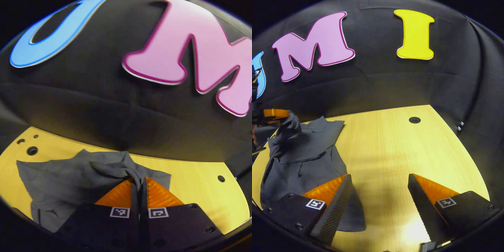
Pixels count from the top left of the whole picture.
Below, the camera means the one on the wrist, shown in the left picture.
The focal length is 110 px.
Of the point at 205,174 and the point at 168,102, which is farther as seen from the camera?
the point at 205,174

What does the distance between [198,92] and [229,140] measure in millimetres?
308

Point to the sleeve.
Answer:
[112,168]

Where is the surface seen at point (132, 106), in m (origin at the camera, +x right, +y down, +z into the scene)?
(0.014, -0.048, 0.245)

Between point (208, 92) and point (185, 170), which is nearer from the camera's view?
point (208, 92)

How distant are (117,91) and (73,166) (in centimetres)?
29.4

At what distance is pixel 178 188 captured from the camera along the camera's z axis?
12.57 inches

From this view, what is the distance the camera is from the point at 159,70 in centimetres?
17.3

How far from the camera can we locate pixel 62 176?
0.895ft

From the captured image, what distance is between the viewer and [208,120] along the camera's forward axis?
24.0cm

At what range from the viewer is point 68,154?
14.65 inches

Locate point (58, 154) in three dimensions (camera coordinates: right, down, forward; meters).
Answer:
(-0.259, 0.119, 0.357)

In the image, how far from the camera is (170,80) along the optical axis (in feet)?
0.60

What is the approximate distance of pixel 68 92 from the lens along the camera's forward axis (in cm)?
23.0

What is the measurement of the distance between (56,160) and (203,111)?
1.559 feet

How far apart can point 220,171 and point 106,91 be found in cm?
68.2

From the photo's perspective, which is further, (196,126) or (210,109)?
(196,126)

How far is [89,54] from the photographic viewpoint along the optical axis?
0.16 metres
